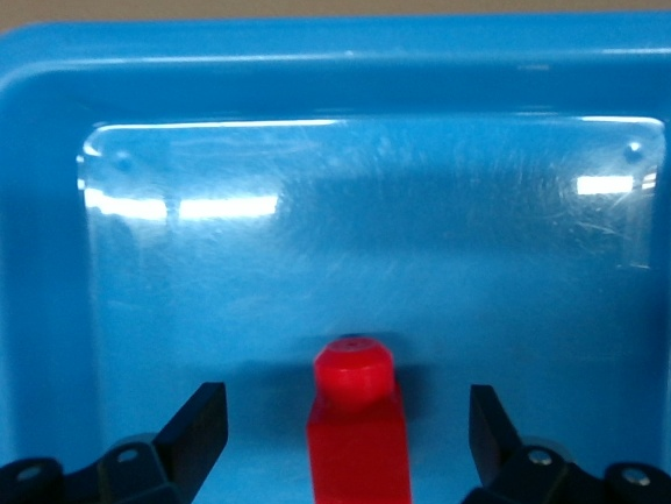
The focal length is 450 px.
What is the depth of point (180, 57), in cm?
13.1
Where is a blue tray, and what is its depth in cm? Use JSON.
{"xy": [47, 250], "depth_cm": 15.1}
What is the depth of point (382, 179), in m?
0.162
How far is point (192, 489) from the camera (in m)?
0.125
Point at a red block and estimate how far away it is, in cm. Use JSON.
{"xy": [358, 425], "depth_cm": 14.0}
